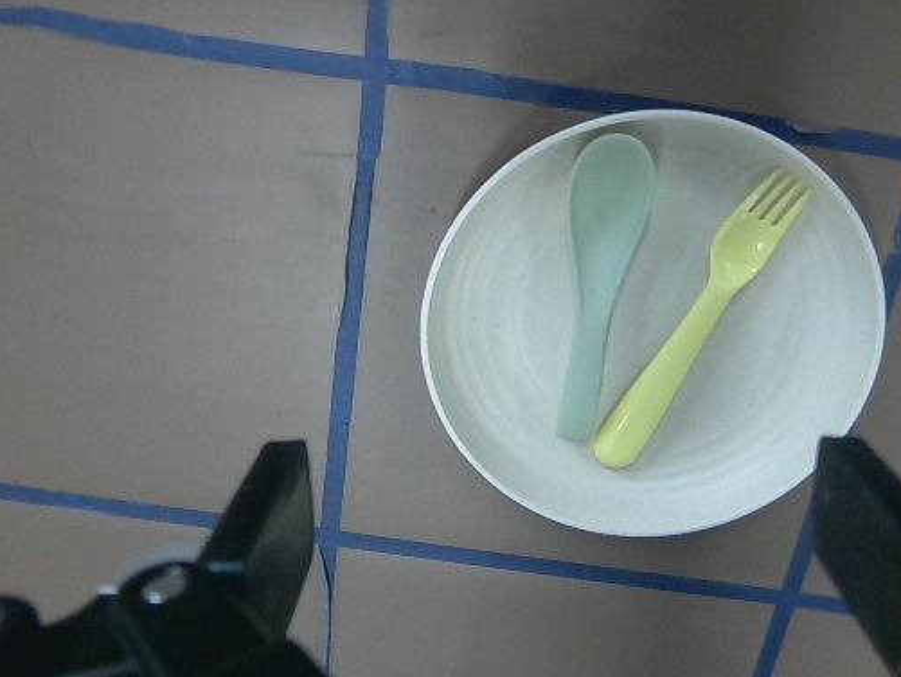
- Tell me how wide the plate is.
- 0.199 m
